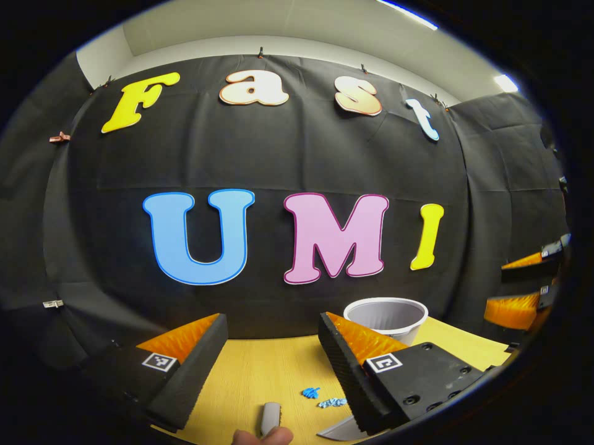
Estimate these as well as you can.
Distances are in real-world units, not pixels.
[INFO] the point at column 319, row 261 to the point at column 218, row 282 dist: 29.1 centimetres
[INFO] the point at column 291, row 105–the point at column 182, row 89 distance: 38.3 centimetres
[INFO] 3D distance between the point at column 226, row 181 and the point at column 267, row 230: 18.4 centimetres
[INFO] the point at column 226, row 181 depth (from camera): 48.4 centimetres
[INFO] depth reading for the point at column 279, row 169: 50.8 centimetres
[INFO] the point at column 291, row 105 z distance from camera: 51.3 centimetres
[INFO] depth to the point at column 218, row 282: 49.0 centimetres
